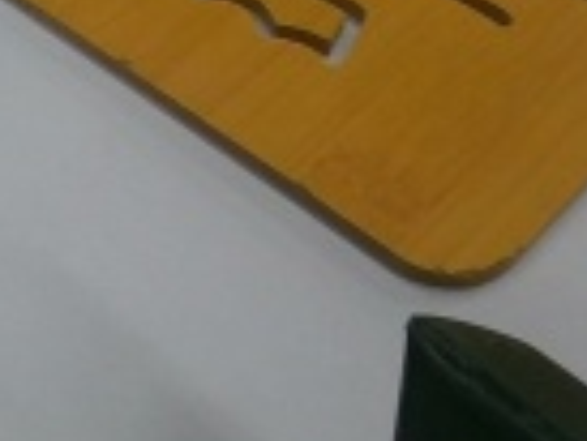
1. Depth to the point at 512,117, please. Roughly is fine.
18 centimetres
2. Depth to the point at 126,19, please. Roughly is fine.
19 centimetres
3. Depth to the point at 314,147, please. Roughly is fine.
17 centimetres
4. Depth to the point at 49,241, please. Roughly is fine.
16 centimetres
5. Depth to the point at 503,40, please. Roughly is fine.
19 centimetres
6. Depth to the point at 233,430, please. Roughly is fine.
15 centimetres
